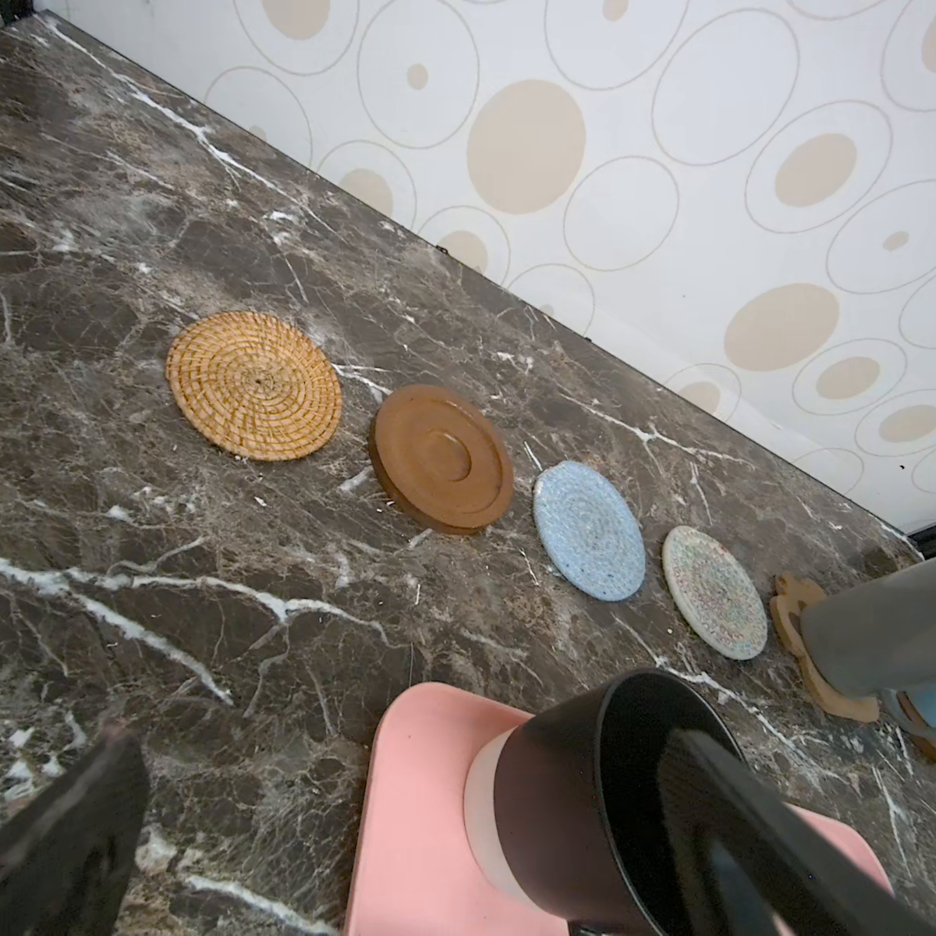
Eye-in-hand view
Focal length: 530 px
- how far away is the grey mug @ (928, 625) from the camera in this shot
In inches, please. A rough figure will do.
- Maybe 15 in.
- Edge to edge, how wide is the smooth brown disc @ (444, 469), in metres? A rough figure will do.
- About 0.11 m, judging by the image.
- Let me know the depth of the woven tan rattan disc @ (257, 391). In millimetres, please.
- Roughly 322 mm from the viewpoint.
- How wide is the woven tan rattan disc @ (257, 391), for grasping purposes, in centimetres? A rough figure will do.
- About 10 cm across.
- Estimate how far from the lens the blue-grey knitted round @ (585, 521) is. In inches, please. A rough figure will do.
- Around 16 in.
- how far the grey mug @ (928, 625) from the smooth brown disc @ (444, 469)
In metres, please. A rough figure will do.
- approx 0.37 m
